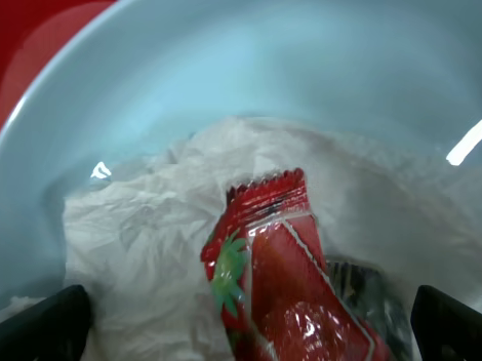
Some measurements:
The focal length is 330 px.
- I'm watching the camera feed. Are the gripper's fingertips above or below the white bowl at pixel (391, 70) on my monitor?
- Below
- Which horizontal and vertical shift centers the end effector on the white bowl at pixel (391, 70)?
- Right 1.6 in / up 2.4 in
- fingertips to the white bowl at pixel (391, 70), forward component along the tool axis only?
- 1.3 in
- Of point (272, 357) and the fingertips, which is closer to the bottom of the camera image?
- Point (272, 357)
